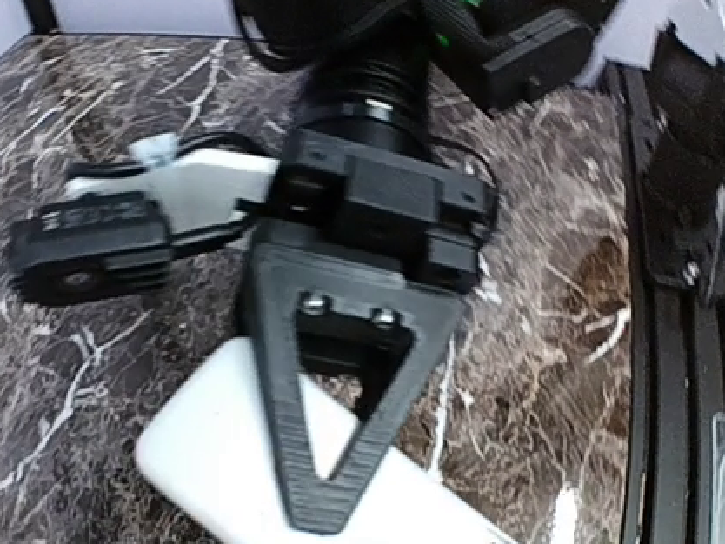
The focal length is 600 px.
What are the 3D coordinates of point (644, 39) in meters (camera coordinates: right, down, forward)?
(0.314, -0.251, 0.574)

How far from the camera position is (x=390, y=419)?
6.53 inches

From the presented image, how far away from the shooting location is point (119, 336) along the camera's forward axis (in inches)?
14.18

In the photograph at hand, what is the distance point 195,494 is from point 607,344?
0.294 metres

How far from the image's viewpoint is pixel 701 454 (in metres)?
0.312

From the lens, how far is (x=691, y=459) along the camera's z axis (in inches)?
12.42

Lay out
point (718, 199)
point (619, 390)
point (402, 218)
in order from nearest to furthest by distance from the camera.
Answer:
1. point (402, 218)
2. point (619, 390)
3. point (718, 199)

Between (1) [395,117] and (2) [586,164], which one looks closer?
(1) [395,117]

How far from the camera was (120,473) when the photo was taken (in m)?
0.300

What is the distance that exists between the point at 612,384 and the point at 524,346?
0.062 metres

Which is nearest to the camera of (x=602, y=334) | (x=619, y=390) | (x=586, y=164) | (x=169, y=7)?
(x=619, y=390)

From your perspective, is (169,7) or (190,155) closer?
(190,155)

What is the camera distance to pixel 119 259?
16.8 cm

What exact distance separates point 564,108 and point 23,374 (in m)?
0.500

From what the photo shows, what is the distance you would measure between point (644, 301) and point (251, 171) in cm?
31.2

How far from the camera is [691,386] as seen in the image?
346 mm

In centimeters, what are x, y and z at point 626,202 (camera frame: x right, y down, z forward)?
(21.3, -5.6, 44.8)

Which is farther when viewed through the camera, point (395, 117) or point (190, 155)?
point (395, 117)

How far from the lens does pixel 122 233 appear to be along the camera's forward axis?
0.549 feet

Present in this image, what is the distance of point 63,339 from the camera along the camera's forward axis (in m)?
0.356

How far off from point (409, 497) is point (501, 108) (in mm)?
150

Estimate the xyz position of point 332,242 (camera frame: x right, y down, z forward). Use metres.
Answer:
(-0.009, -0.008, 0.172)

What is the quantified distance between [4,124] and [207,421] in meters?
0.517
